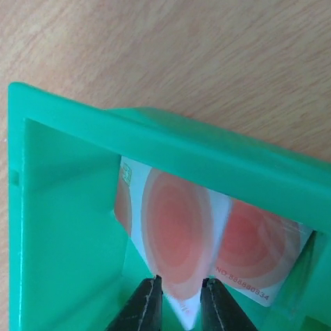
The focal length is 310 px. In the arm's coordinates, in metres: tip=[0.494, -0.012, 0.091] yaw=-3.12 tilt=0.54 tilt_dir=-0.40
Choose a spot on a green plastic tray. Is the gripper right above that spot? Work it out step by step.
Green plastic tray: at (71, 234)
Going straight down, the gripper lands at: (235, 237)
Error right in the image ≈ -0.072 m
Error up in the image ≈ -0.002 m
Image right, in the arm's axes = (cos(yaw), sin(yaw)) = (cos(-3.12), sin(-3.12)) = (-1.000, -0.022)
Image up, in the arm's axes = (-sin(yaw), cos(yaw)) = (0.022, -1.000)
Move = error right × image right + error up × image up = -0.072 × (-1.000, -0.022) + (-0.002) × (0.022, -1.000) = (0.072, 0.004) m
Target = tip + move = (0.494, -0.012) + (0.072, 0.004) = (0.566, -0.008) m
Distance to move = √(0.072² + 0.004²) = 0.072 m
Lined up (within 0.02 m)? 0.072 ≥ 0.02, so no
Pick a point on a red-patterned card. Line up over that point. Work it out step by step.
Red-patterned card: at (172, 225)
Going straight down, the gripper lands at: (235, 237)
Error right in the image ≈ -0.025 m
Error up in the image ≈ 0.006 m
Image right, in the arm's axes = (cos(yaw), sin(yaw)) = (cos(-3.12), sin(-3.12)) = (-1.000, -0.022)
Image up, in the arm's axes = (-sin(yaw), cos(yaw)) = (0.022, -1.000)
Move = error right × image right + error up × image up = -0.025 × (-1.000, -0.022) + 0.006 × (0.022, -1.000) = (0.025, -0.005) m
Target = tip + move = (0.494, -0.012) + (0.025, -0.005) = (0.519, -0.017) m
Distance to move = √(0.025² + (-0.005)²) = 0.025 m
Already lined up (within 0.02 m)? 0.025 ≥ 0.02, so no
